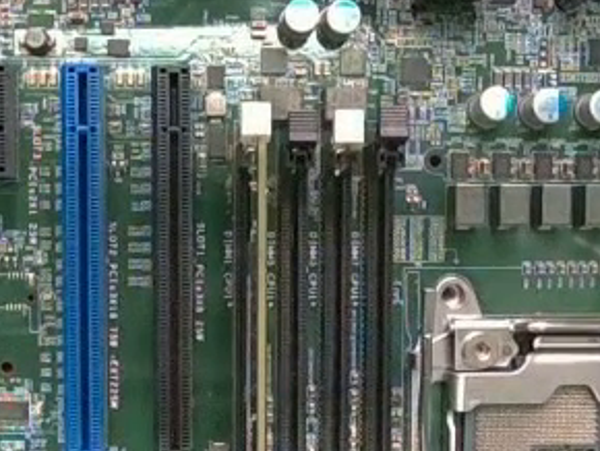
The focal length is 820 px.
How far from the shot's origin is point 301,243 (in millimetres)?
194

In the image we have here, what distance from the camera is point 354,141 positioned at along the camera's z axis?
179mm

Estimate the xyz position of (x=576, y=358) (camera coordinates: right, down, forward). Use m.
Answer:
(0.066, 0.032, 0.201)

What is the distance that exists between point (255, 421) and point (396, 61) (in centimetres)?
9.2

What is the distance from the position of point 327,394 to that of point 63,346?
63 millimetres

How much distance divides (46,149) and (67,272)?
0.099ft

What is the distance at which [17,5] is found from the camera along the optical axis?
0.618 feet

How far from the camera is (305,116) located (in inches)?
7.03

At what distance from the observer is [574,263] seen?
206mm

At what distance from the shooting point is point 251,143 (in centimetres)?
18.2

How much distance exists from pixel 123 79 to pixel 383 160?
64mm

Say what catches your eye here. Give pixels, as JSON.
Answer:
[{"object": "ram", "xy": [263, 315]}]

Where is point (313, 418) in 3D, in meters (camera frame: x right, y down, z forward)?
(0.003, 0.047, 0.195)

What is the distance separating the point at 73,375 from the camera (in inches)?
7.06

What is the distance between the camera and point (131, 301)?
0.19 meters
